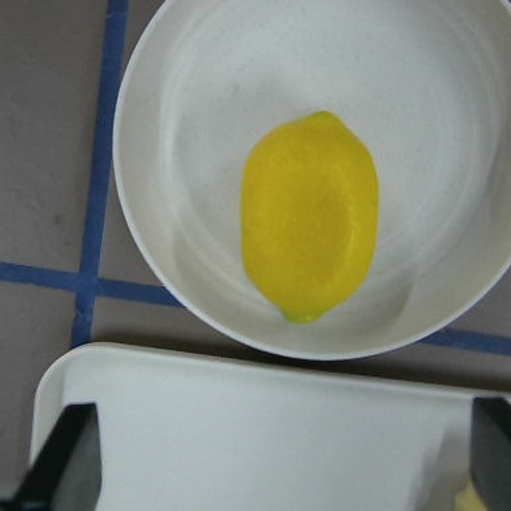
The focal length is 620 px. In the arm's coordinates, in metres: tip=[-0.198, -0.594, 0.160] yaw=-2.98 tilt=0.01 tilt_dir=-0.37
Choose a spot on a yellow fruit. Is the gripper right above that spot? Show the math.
Yellow fruit: pixel (310, 178)
Going straight down, the gripper lands at: (266, 300)
Error right in the image ≈ 0.018 m
Error up in the image ≈ 0.053 m
Image right, in the arm's axes = (cos(yaw), sin(yaw)) = (cos(-2.98), sin(-2.98)) = (-0.987, -0.161)
Image up, in the arm's axes = (-sin(yaw), cos(yaw)) = (0.161, -0.987)
Move = error right * image right + error up * image up = 0.018 * (-0.987, -0.161) + 0.053 * (0.161, -0.987) = (-0.009, -0.055) m
Goal = tip + move = (-0.198, -0.594) + (-0.009, -0.055) = (-0.207, -0.649) m
Length of the move = sqrt((-0.009)^2 + (-0.055)^2) = 0.056 m
Lined up (within 0.02 m)? 0.056 >= 0.02, so no
